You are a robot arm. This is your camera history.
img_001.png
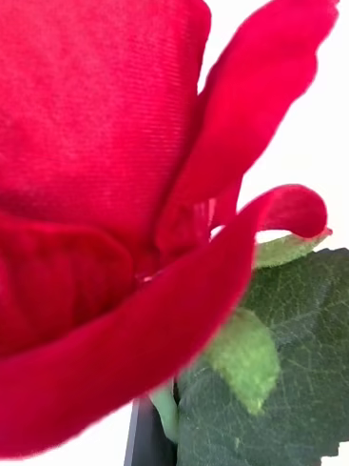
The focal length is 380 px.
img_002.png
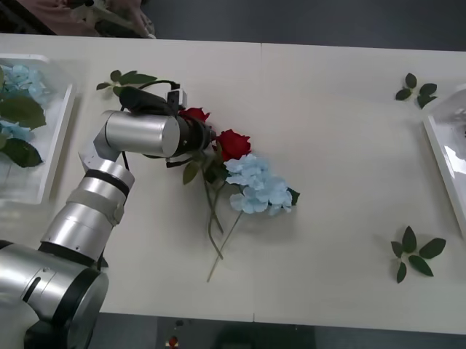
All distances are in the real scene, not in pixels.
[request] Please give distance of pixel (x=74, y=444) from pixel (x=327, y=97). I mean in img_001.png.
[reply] Roughly 37.0 centimeters.
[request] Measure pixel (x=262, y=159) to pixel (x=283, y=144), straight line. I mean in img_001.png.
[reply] Roughly 2.3 centimeters.
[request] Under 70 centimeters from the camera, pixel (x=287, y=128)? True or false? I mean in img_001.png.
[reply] True.
